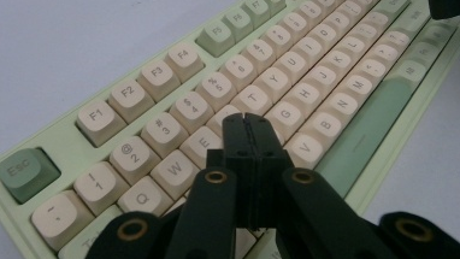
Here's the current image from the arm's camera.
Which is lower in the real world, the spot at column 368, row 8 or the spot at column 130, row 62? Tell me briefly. The spot at column 130, row 62 is lower.
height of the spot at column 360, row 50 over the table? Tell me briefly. Its height is 1.1 inches.
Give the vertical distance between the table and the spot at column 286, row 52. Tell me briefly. Its height is 1.2 inches.
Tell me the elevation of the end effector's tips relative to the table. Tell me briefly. The drop is 1.8 inches.
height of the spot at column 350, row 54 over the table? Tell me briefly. Its height is 1.1 inches.
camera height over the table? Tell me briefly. The camera is at 5.7 inches.
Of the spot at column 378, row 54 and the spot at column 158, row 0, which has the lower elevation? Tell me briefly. It's the spot at column 158, row 0.
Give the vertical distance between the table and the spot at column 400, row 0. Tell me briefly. Its height is 1.1 inches.
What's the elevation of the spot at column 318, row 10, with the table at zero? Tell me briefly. Its height is 1.3 inches.
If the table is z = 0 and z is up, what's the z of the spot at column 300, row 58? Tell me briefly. Its height is 1.2 inches.
